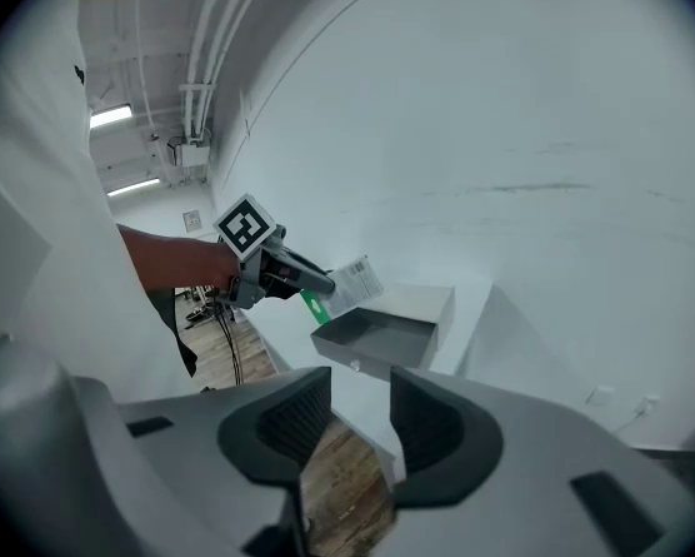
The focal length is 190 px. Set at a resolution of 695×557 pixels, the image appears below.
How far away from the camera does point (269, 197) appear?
1461mm

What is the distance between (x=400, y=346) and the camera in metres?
0.354

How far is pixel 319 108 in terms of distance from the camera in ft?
2.491

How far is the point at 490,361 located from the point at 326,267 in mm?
966

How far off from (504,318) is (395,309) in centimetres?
44.2

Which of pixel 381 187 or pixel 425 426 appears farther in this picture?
pixel 381 187

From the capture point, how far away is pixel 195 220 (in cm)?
388.8

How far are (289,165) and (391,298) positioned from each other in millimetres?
1145

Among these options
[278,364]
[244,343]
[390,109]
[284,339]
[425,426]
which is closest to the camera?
[425,426]

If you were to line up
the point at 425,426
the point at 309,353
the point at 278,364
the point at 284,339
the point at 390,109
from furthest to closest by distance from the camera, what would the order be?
the point at 278,364, the point at 390,109, the point at 284,339, the point at 309,353, the point at 425,426

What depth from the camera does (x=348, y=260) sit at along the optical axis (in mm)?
988

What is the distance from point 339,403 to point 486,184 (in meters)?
0.642

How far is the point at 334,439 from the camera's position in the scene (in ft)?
2.541

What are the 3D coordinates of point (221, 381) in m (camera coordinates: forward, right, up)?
(1.266, -1.013, -0.814)

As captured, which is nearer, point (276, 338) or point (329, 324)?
point (329, 324)

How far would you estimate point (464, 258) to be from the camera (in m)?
0.554

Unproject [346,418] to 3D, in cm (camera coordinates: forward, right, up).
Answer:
(23.6, -0.3, -20.1)

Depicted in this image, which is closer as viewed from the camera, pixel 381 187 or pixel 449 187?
pixel 449 187

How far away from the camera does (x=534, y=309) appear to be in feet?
1.382

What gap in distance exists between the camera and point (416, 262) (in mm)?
692

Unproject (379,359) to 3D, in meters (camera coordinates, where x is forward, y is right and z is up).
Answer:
(0.278, 0.049, -0.127)

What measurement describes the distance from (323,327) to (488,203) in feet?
1.845

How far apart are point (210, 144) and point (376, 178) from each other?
348.5cm
